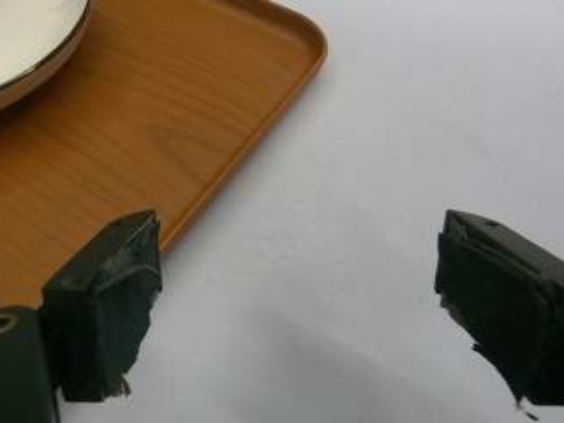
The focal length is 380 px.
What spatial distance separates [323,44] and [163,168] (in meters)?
0.121

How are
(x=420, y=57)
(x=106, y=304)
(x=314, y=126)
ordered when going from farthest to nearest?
1. (x=420, y=57)
2. (x=314, y=126)
3. (x=106, y=304)

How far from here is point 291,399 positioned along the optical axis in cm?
13.5

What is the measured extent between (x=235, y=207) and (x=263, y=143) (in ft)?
0.134

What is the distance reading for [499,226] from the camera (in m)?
0.086

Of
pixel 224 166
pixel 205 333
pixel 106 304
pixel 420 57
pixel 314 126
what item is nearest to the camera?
pixel 106 304

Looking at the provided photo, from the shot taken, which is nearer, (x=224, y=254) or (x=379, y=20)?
(x=224, y=254)

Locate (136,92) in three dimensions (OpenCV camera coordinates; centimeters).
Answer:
(-7.7, -6.3, 19.9)

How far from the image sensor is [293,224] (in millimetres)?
173

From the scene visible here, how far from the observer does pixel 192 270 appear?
0.155 m

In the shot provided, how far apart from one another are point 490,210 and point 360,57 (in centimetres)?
12.2

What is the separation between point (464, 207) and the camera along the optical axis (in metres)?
0.191

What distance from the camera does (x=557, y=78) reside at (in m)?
0.257

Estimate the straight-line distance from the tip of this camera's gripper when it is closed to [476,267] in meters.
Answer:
0.049

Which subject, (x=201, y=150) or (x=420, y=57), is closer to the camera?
(x=201, y=150)

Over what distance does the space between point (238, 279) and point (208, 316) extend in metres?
0.019

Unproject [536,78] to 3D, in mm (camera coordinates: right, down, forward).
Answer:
(165, -86, 254)

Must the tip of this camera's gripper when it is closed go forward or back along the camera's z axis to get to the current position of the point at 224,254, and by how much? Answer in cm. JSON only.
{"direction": "forward", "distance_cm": 4.8}

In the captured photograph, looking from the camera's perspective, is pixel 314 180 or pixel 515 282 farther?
pixel 314 180

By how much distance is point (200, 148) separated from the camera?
184 mm

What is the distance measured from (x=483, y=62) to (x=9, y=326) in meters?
0.288

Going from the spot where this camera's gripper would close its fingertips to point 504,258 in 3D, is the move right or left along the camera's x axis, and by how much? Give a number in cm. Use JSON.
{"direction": "right", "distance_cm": 3.9}

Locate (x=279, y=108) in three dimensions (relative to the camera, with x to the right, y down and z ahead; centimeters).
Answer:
(-0.2, -5.3, 19.6)

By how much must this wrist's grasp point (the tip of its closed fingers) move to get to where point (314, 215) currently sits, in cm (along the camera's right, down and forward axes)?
(1.1, -0.4, 6.4)

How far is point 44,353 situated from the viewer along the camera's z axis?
0.186 feet

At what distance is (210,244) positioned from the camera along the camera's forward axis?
163 mm

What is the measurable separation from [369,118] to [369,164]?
33 millimetres
